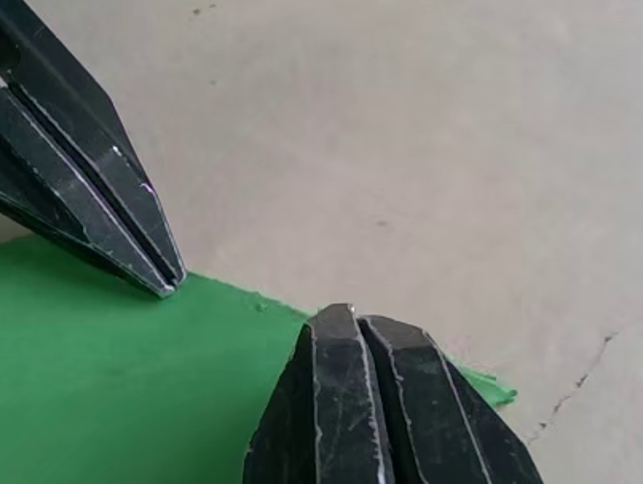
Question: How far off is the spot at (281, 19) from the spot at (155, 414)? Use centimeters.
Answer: ~12.7 cm

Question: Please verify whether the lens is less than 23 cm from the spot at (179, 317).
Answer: yes

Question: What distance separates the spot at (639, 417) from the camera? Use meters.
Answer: ~0.113 m

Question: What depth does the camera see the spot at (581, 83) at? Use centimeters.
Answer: ~16.7 cm

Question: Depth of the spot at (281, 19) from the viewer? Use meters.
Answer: ~0.190 m

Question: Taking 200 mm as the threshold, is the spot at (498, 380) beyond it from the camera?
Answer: no

